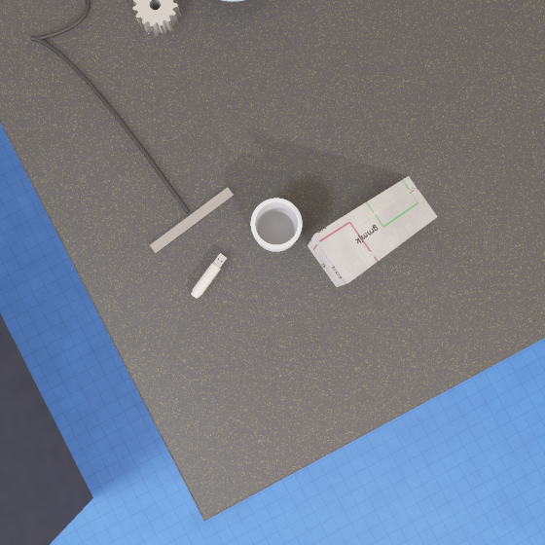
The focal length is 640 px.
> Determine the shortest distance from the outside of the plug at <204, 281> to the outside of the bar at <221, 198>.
about 3.9 cm
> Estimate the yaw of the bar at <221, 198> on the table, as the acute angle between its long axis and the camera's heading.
about 50°
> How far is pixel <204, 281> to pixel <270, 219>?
about 8.8 cm
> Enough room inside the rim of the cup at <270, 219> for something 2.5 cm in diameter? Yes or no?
yes
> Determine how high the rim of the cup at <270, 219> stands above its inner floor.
about 4.3 cm
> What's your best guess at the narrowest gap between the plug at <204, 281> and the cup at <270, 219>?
about 3.3 cm
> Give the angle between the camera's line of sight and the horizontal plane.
about 87°
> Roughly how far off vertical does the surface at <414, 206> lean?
about 51°
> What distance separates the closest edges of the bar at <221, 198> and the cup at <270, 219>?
about 3.2 cm
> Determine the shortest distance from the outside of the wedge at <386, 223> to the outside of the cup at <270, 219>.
about 1.1 cm
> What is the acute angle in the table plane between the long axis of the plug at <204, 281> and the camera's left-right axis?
about 54°
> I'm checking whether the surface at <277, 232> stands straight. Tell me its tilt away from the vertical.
about 90°
